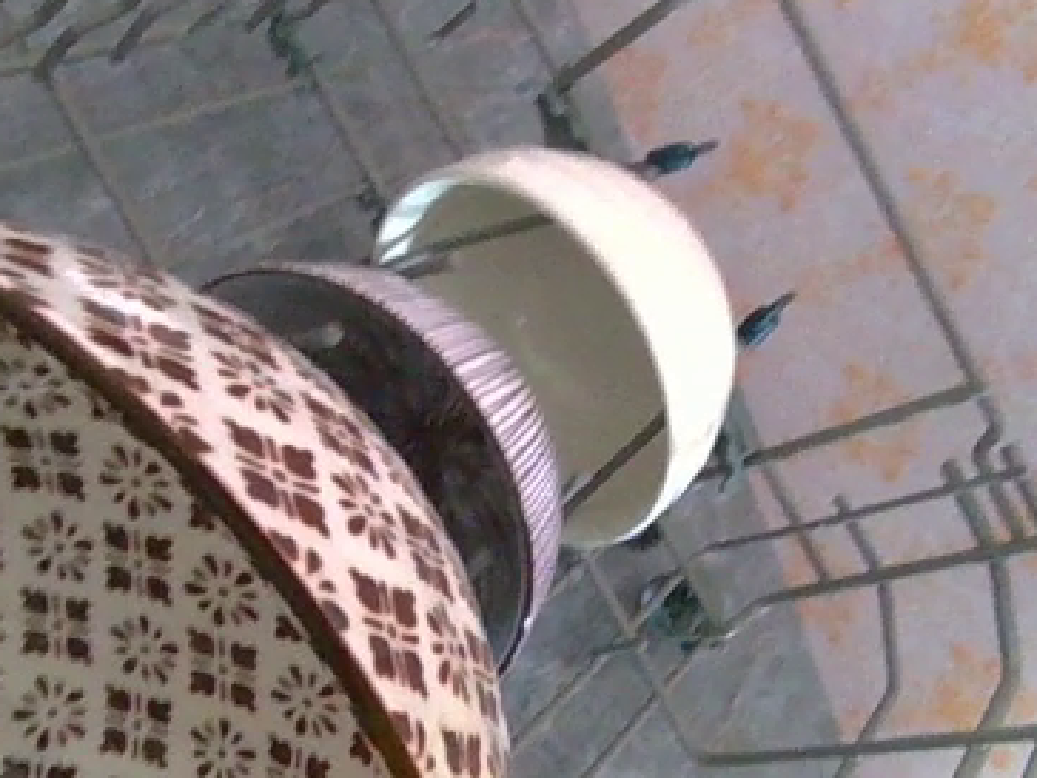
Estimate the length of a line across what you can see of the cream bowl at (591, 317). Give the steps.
Actual size ≈ 10.0 cm
Edges: (475, 158), (692, 480)
Size in the image = √((692 - 475)² + (480 - 158)²) = 388 px
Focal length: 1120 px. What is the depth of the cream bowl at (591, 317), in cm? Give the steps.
Depth = focal length × actual size / size in the image = 1120 × 10.0 / 388 = 28.9 cm
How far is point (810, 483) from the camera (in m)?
0.566
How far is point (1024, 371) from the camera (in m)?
0.483
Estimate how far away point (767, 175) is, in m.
0.552
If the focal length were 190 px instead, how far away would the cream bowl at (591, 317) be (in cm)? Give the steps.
Depth = focal length × actual size / size in the image = 190 × 10.0 / 388 = 4.9 cm
